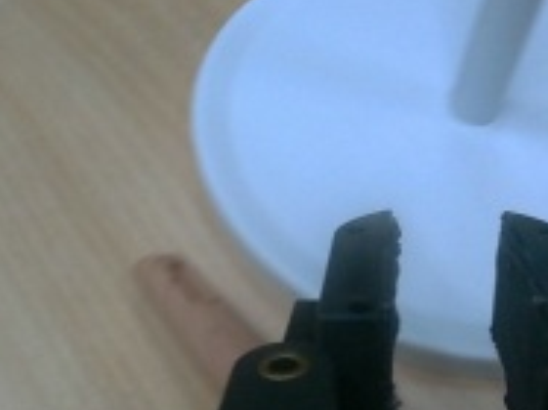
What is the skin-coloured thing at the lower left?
A person's finger
So how far away from us is the surface at <473, 229> in this picture?
206 mm from the camera.
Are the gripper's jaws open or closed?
The jaws are open.
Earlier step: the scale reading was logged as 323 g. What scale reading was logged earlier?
323 g
Find the depth of the stick at pixel <206, 314>.
I'd estimate 194 mm.
i need the depth for the surface at <335, 80>
It's 250 mm away.
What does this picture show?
A black gripper is held over a round white disc with a pale post on it, on a wood-grain surface, with a person's finger nearby.
